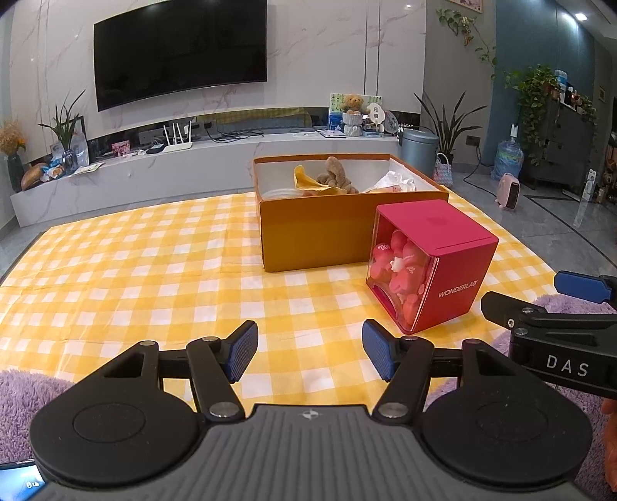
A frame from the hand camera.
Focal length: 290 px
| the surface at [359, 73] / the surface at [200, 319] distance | 2.00 metres. |
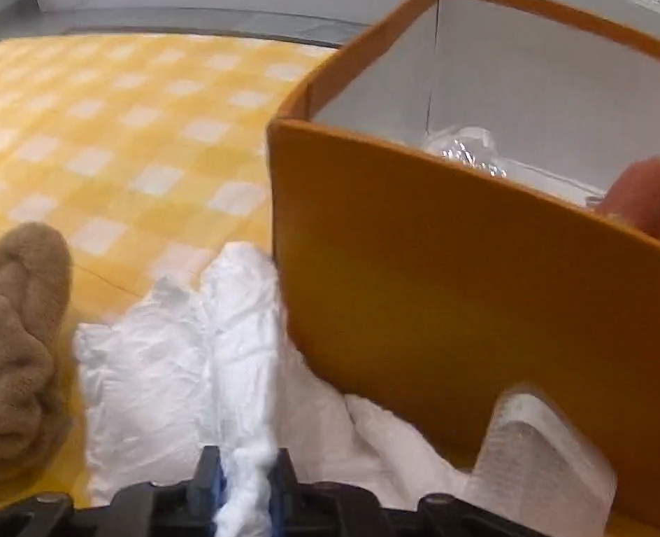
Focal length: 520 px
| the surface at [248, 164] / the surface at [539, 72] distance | 0.19 metres. |
